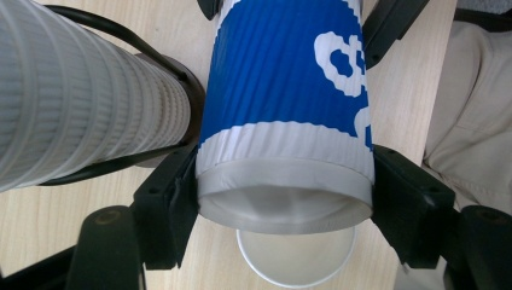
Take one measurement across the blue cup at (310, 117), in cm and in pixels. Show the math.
Physical size ≈ 5.1 cm
Endpoints: (204, 117), (368, 117)
Size in pixels = 368 - 204 = 164 px
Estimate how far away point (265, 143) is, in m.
0.069
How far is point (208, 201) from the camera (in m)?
0.081
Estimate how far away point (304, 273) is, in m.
0.180
